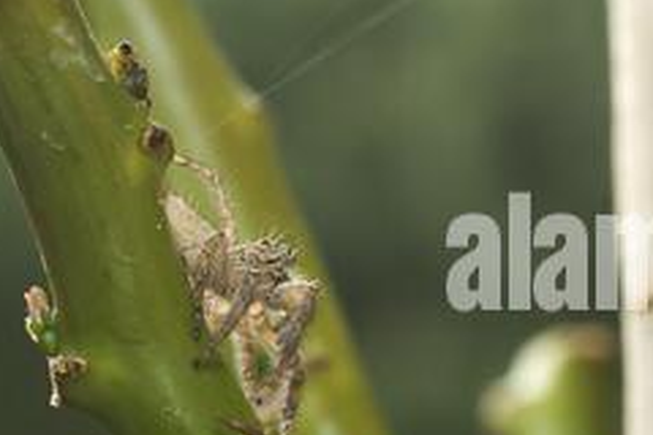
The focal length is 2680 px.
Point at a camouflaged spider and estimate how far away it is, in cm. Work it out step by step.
Pixel: (246, 300)
Endpoints: (180, 156), (289, 433)
Size in pixels = √((289 - 180)² + (433 - 156)²) = 298 px
Actual size ≈ 1.7 cm
Depth = focal length × actual size / size in pixels = 2680 × 1.7 / 298 = 15.3 cm
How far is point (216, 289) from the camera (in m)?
0.148
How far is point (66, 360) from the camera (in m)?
0.141
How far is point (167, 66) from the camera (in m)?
0.175
